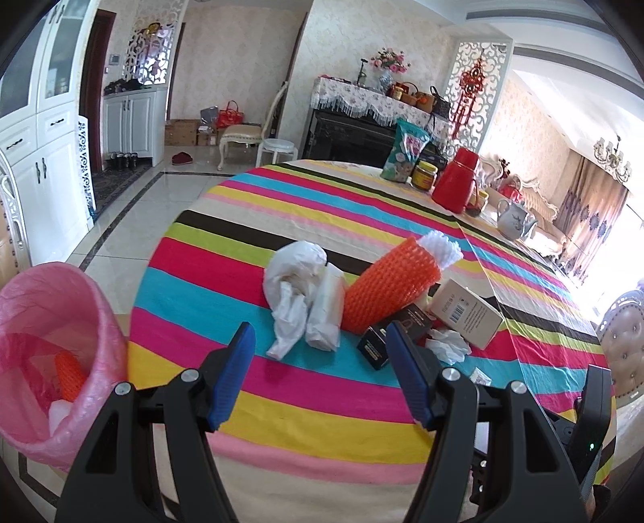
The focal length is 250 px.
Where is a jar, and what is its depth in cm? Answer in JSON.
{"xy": [423, 175], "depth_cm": 83.5}
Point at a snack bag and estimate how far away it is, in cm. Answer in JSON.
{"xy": [412, 138], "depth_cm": 75.3}
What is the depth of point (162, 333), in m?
0.214
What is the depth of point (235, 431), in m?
0.165
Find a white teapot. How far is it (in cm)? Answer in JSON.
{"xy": [513, 224], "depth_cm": 74.2}
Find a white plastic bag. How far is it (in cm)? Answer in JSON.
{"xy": [325, 318], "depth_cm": 24.4}
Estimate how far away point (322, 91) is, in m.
1.900
